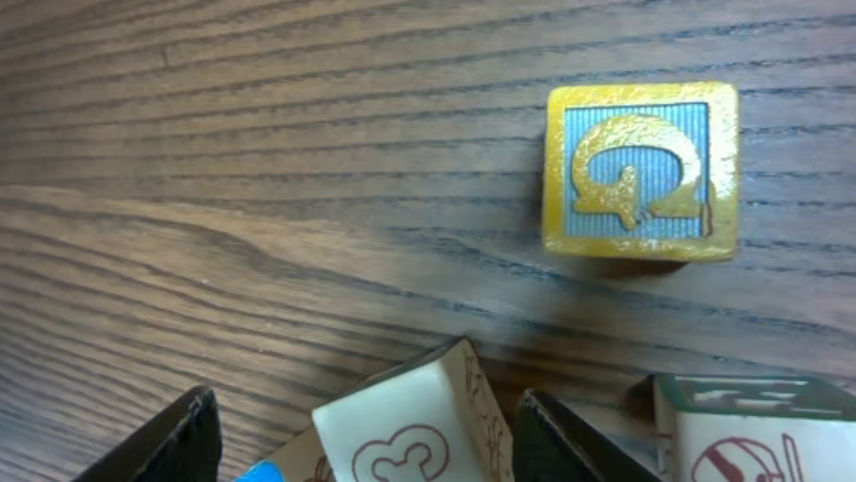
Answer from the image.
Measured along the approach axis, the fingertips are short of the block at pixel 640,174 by 1.6 centimetres.
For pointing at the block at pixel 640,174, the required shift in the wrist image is up.
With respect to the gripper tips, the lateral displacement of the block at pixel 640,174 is 4.6 centimetres right.
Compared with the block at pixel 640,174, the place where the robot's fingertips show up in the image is lower.
